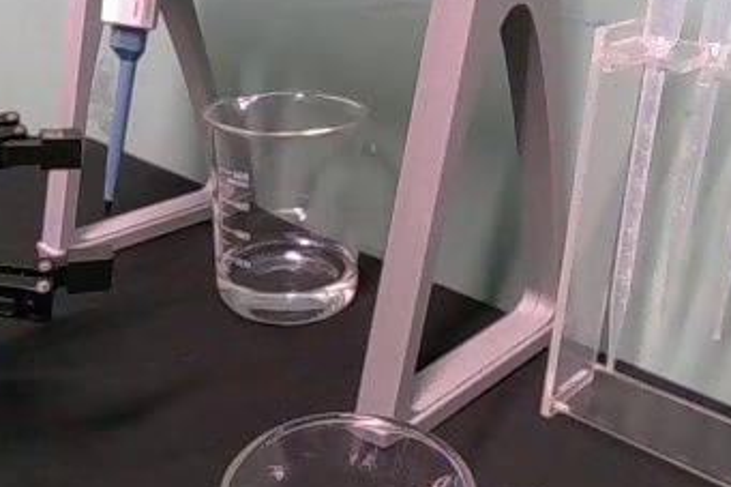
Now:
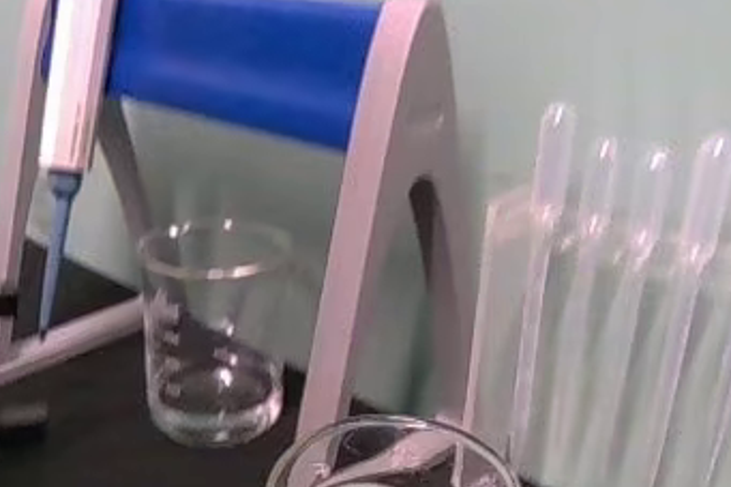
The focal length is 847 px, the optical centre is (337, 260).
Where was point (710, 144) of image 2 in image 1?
out of view
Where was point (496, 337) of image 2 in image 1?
[598, 190]
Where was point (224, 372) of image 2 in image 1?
[295, 254]
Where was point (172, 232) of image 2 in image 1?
[239, 103]
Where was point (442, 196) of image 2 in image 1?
[540, 31]
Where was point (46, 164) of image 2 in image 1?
[108, 28]
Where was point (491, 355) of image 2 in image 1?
[592, 210]
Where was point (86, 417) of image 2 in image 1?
[154, 296]
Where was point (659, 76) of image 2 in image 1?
out of view
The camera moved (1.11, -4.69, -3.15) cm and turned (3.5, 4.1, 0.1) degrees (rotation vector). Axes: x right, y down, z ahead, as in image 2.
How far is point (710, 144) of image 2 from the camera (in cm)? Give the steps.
In image 1: out of view, so can't triangulate
Depth ≈ 32.2 cm
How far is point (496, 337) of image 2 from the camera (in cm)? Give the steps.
In image 1: (598, 190)
Lens distortion: small
Corrected for the turn = (598, 190) rotated by (-3.5, -4.1, -0.1) degrees = (532, 242)
Parallax in y = 242 - 337 = -95 px
Pixels from centre = 242 - 260 = -18 px
Depth = (focal length × move down - pixels from centre × move ahead) / parallax = (847 × (-4.69) - (-18) × (-3.15)) / (-95) = (-3972.43 - 56.7) / (-95) = -4029.13 / (-95) = 42.4 cm
